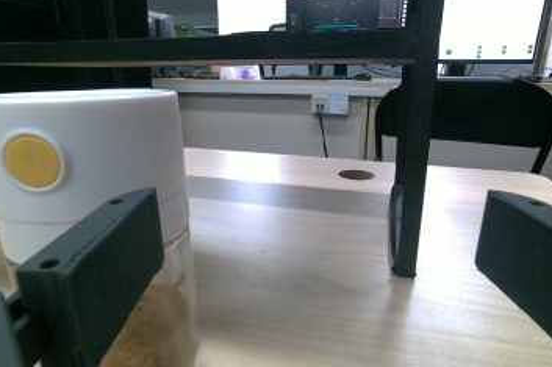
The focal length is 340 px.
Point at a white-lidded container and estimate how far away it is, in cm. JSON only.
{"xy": [74, 147], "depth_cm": 9.9}
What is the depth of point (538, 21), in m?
1.470
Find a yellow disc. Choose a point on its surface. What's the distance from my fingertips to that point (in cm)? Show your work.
Where the fingertips would meet: at (313, 205), depth: about 11.2 cm
Yellow disc: at (30, 153), depth: about 9.7 cm
Ahead = object depth - fingertip depth = 9.7 - 11.2 = -1.5 cm
Right of the fingertips: about -8.3 cm
Down from the fingertips: about -1.6 cm
Straight-line distance = sqrt(ahead^2 + right^2 + down^2) = sqrt((-1.5)^2 + (-8.3)^2 + (-1.6)^2) = 8.6 cm
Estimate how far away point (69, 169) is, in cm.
10.1
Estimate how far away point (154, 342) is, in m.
0.139
